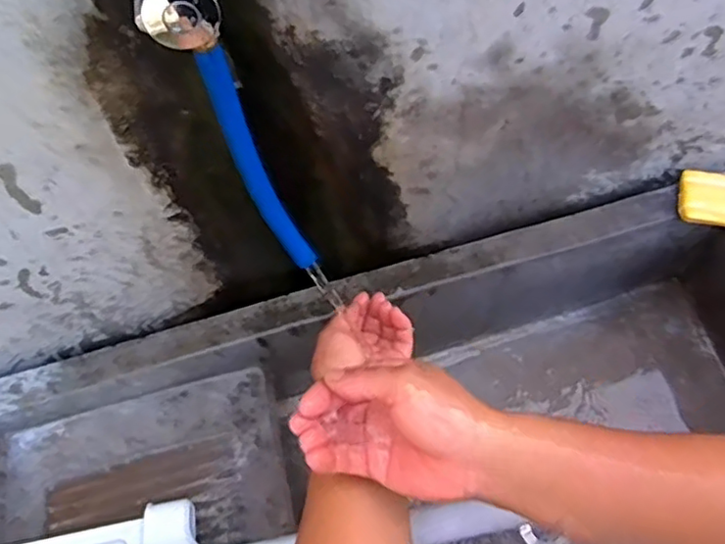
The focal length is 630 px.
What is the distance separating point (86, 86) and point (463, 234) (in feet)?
1.301

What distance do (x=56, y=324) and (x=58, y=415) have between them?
3.96 inches

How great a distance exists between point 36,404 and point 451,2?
524mm

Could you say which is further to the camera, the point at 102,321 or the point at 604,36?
the point at 102,321

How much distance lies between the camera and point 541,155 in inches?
22.52

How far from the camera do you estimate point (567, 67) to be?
476 millimetres

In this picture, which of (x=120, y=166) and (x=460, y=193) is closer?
(x=120, y=166)

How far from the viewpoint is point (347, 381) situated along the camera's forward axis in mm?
400

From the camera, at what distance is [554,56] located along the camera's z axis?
0.460 m

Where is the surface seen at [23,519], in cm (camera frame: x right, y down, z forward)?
(-31.6, 23.0, 61.5)

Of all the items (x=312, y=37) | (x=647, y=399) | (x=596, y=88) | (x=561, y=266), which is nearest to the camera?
(x=312, y=37)

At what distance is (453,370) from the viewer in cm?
76.9

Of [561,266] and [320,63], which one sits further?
[561,266]

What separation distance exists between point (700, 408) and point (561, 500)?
0.478 metres

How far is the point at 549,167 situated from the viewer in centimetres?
59.1

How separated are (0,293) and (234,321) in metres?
0.201

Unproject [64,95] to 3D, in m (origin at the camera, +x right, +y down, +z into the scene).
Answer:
(-0.180, -0.107, 0.382)

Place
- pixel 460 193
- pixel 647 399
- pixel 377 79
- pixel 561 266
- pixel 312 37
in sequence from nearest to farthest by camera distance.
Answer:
pixel 312 37
pixel 377 79
pixel 460 193
pixel 561 266
pixel 647 399

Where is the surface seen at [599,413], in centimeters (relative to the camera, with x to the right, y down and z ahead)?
(28.1, 16.6, 74.4)

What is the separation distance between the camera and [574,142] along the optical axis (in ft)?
1.863

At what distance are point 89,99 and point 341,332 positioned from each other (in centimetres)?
26.5

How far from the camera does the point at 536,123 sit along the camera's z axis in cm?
53.2

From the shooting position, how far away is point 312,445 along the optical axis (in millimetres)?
401
